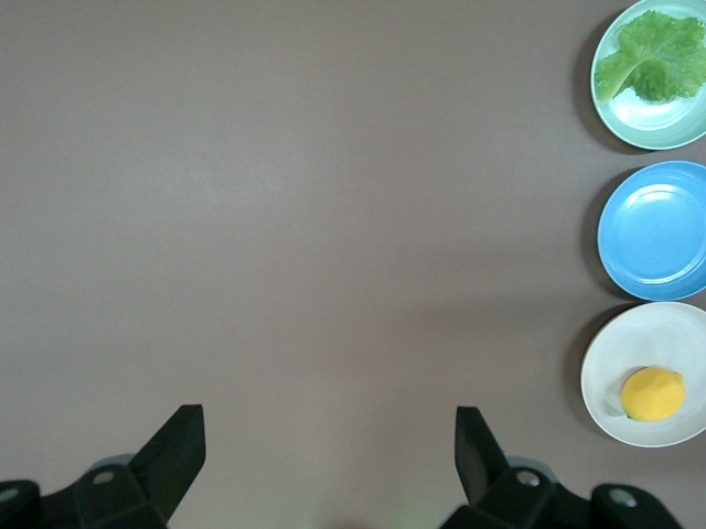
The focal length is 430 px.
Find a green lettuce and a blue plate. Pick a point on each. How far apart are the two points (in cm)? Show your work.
Green lettuce: pixel (660, 57), depth ≈ 56.5 cm
Blue plate: pixel (653, 219), depth ≈ 61.3 cm
Difference in the image plane ≈ 21.2 cm
Depth difference = 61.3 - 56.5 = 4.8 cm
Distance = sqrt(difference in the image plane^2 + depth difference^2) = sqrt(21.2^2 + 4.8^2) = 21.7 cm
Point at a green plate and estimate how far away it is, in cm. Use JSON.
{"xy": [648, 126], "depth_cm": 59.5}
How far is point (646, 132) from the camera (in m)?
0.59
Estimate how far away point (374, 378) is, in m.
0.66
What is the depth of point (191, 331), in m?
0.65
